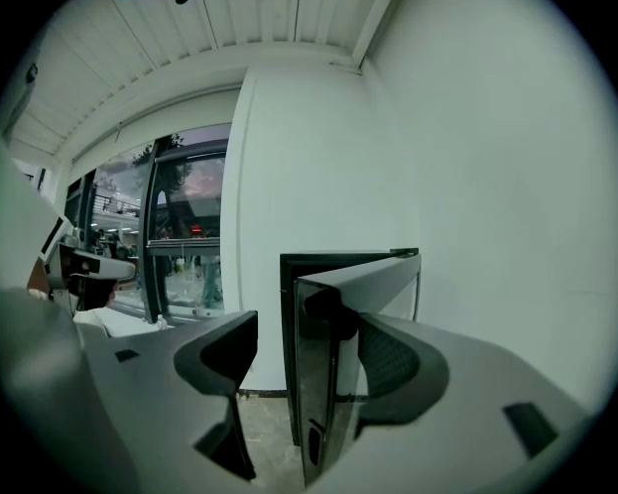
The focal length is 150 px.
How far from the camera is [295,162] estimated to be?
780mm

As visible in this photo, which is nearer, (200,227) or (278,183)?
(278,183)

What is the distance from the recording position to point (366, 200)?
0.815 metres

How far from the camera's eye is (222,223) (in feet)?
2.413

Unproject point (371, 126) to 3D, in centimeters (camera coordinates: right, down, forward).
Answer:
(43.8, -83.5, 82.2)

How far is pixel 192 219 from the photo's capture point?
0.988 meters

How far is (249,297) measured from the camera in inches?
30.08

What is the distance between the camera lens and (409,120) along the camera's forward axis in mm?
607

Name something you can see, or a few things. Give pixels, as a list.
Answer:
- door [315, 387]

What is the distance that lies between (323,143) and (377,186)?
0.421 metres

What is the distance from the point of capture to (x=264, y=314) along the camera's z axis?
0.769 meters

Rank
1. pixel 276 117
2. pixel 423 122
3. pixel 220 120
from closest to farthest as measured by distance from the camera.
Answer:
pixel 423 122 < pixel 276 117 < pixel 220 120

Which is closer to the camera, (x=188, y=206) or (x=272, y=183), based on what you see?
(x=272, y=183)

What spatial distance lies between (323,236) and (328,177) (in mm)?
343

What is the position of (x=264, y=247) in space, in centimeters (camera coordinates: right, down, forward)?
(-23.5, 0.3, 76.9)

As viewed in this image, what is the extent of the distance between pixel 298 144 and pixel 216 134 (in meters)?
0.771

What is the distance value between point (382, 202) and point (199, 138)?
1.504m

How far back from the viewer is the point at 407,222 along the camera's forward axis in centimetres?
74.2
